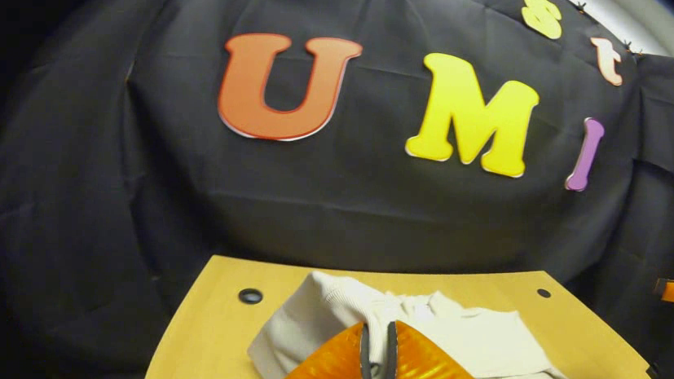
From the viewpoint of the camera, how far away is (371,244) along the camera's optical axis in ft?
2.010

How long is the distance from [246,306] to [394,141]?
492 mm

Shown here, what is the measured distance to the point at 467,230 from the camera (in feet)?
1.998

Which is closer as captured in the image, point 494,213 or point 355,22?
point 355,22

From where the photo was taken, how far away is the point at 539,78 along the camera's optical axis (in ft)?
1.622

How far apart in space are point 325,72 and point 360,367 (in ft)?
1.862

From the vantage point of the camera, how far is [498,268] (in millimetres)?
662

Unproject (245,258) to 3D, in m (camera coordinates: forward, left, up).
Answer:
(0.626, 0.242, -0.195)

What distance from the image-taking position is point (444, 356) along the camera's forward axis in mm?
81

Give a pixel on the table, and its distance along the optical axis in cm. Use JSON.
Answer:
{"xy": [205, 357], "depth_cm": 29.0}

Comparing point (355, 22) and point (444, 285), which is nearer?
point (355, 22)

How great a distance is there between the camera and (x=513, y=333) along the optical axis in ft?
1.283

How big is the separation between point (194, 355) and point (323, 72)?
64.5cm

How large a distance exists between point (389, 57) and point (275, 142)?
324 mm

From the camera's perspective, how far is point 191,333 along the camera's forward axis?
332 millimetres

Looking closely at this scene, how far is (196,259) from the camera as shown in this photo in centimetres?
61.9

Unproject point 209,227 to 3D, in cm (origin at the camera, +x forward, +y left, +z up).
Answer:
(59.8, 32.8, -9.9)
